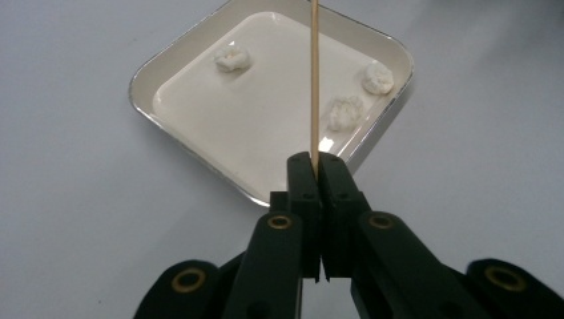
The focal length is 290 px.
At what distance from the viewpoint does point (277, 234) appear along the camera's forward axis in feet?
0.202

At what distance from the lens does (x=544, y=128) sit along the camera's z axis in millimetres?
187

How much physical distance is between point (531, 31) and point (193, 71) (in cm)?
26.8

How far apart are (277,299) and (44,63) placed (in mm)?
280

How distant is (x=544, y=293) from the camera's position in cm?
4.9

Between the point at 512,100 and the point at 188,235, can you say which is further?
the point at 512,100

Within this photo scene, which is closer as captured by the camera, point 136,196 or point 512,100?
point 136,196

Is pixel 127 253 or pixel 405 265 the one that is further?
pixel 127 253

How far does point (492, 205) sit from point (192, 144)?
18.3 cm

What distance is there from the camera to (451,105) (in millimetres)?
197

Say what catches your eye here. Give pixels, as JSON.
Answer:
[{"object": "skewer", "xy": [314, 80]}]

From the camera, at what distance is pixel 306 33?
23.1cm

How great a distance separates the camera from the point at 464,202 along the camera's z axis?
16.5cm

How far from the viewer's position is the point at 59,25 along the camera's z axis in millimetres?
248

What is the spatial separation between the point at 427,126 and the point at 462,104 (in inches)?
1.32

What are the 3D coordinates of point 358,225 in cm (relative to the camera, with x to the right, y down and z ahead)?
(1.7, 1.5, 6.4)

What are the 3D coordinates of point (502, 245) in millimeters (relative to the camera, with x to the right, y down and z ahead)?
(118, 46, 153)

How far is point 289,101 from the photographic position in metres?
0.200
